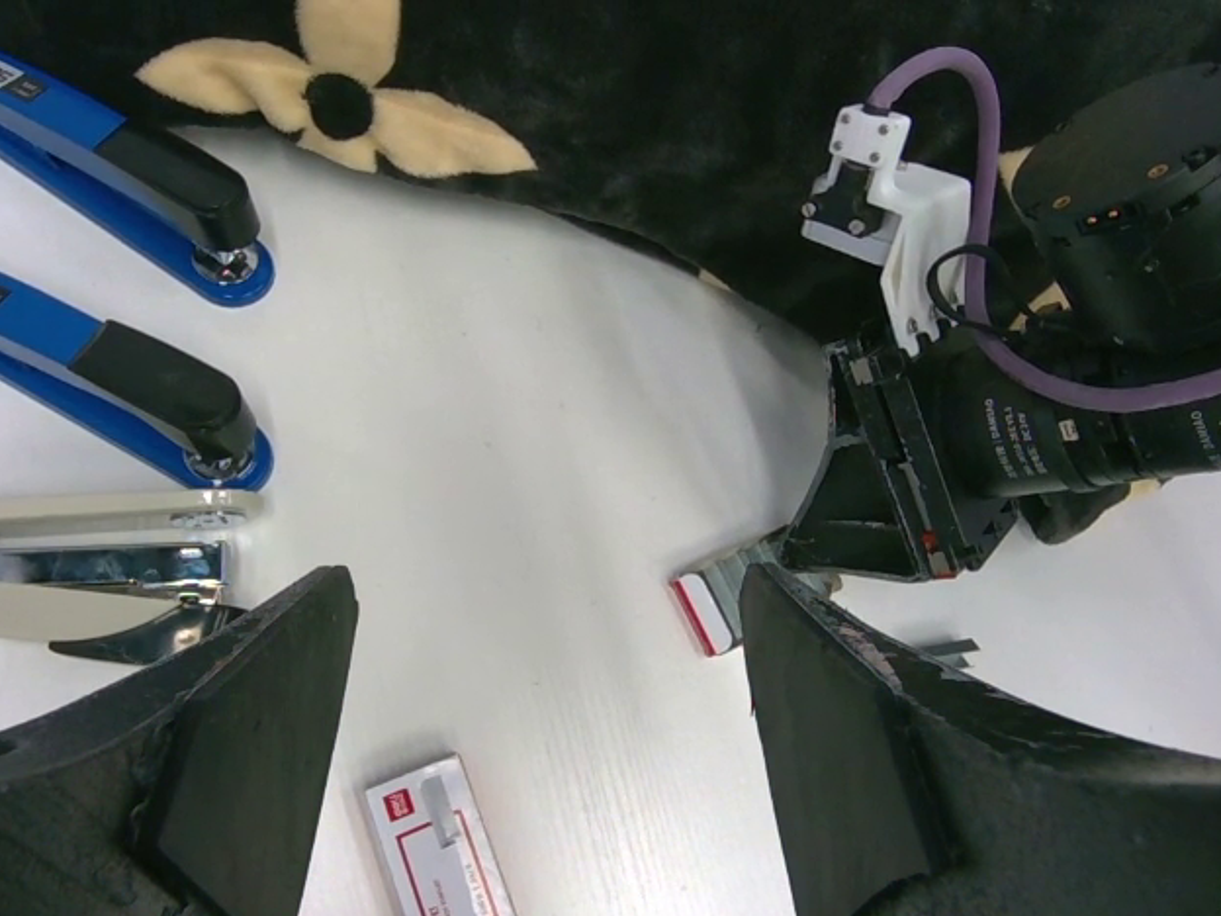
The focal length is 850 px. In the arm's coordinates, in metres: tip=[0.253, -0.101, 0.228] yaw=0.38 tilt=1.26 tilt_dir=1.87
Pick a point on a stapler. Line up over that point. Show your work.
Stapler: at (161, 194)
Where the gripper would land: (432, 707)
Gap right in the image: about -0.122 m
Gap up in the image: about 0.191 m
Image right, in the arm's axes = (cos(yaw), sin(yaw)) = (cos(0.38), sin(0.38)) = (0.929, 0.371)
Image up, in the arm's axes = (-sin(yaw), cos(yaw)) = (-0.371, 0.929)
Move = gap right * image right + gap up * image up = -0.122 * (0.929, 0.371) + 0.191 * (-0.371, 0.929) = (-0.184, 0.132) m
Target = tip + move = (0.253, -0.101) + (-0.184, 0.132) = (0.069, 0.031) m
Length of the move = sqrt((-0.184)^2 + 0.132^2) = 0.226 m
Already lined up (within 0.02 m)? 0.226 >= 0.02, so no
